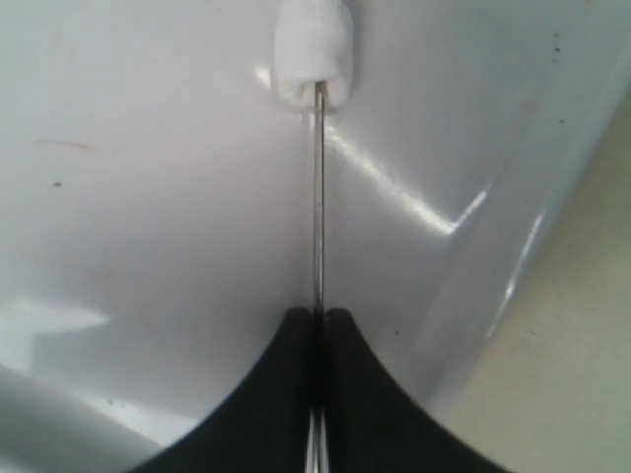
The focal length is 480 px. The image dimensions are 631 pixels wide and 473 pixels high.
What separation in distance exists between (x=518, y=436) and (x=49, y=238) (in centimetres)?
13.3

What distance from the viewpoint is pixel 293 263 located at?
125 mm

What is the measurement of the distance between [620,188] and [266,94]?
108mm

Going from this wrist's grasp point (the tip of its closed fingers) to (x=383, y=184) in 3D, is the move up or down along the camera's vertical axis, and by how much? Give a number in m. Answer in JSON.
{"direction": "up", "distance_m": 0.040}

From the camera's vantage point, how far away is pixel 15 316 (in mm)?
112

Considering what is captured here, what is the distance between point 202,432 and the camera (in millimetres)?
67

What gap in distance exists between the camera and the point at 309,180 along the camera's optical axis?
0.412 feet

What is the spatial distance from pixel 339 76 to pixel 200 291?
2.41 inches

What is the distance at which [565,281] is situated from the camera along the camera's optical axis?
141 mm

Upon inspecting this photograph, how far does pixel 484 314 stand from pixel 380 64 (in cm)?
7.4

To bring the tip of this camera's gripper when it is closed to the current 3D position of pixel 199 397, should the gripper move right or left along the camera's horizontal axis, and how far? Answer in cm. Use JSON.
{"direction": "left", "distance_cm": 3.0}

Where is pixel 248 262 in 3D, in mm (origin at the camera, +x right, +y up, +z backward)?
(-16, -12, -122)

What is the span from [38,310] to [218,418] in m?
0.065

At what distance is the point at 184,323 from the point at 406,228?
0.204 feet

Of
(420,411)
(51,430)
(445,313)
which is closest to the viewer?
(420,411)

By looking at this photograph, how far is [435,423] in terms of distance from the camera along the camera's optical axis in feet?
0.236

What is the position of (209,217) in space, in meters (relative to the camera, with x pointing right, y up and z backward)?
(-0.026, -0.001, -0.121)

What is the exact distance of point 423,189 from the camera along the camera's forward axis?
5.19 inches

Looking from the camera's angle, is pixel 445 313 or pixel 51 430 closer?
pixel 51 430

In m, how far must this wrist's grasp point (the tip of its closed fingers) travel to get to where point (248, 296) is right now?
0.021

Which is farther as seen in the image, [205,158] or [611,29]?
[611,29]

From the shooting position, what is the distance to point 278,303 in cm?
12.4

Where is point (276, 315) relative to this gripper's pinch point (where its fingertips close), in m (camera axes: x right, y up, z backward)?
(-0.011, 0.006, -0.004)

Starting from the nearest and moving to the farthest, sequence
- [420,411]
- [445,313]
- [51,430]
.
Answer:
[420,411] < [51,430] < [445,313]

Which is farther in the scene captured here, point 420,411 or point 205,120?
point 205,120

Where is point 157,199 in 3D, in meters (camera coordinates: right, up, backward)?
(-0.038, 0.004, -0.118)

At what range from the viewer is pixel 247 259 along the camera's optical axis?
122 mm
